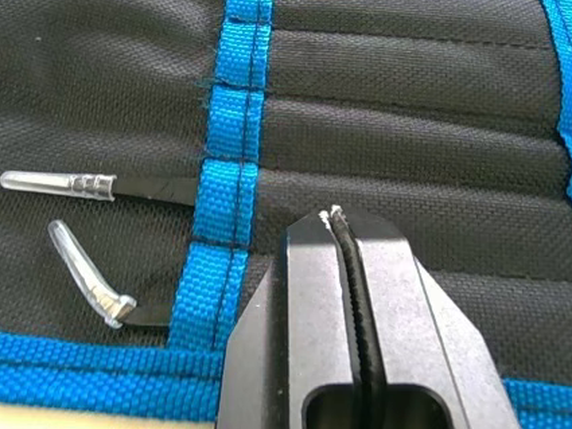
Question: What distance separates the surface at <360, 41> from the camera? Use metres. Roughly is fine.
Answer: ~0.13 m

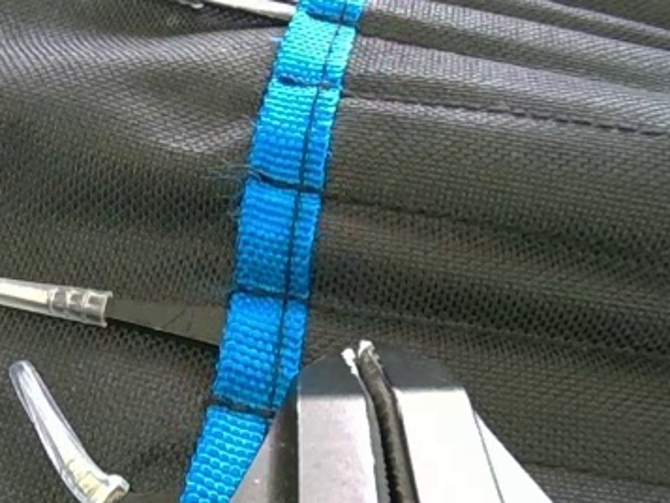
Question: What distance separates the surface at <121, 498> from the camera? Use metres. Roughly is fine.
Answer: ~0.09 m

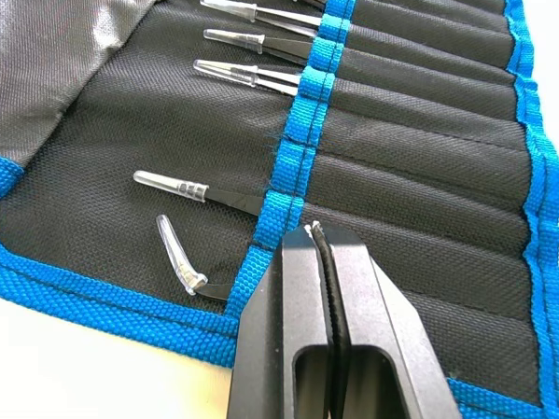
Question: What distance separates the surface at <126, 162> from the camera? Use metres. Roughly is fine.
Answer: ~0.12 m

